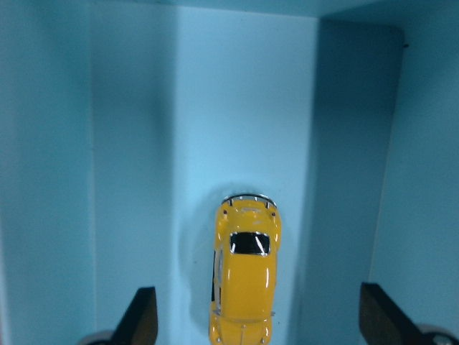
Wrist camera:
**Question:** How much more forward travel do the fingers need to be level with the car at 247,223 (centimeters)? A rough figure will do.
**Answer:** That'd be 7 centimeters.

